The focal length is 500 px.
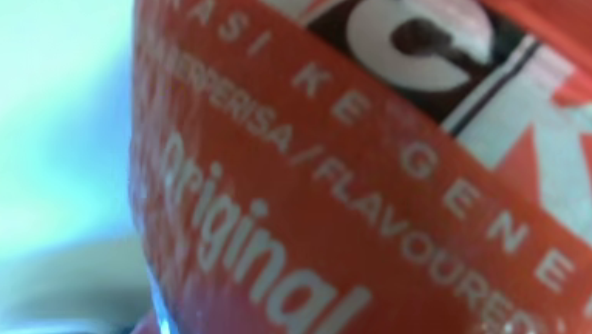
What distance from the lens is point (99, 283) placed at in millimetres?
320

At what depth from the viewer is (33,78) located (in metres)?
0.192

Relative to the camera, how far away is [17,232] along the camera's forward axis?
27.1 cm

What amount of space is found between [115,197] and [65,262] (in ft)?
0.256

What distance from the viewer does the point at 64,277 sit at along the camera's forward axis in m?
0.312

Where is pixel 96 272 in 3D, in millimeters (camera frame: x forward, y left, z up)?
(309, 123, -65)

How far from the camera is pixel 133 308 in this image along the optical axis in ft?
1.140

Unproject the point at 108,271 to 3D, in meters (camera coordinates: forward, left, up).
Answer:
(0.308, 0.115, -0.064)

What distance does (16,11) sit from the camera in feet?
0.557

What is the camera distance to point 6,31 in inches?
6.93

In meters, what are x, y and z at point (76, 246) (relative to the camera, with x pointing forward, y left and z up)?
(0.284, 0.124, -0.045)

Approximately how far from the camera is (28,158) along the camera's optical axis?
0.743 feet

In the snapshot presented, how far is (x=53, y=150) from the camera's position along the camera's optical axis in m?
0.223
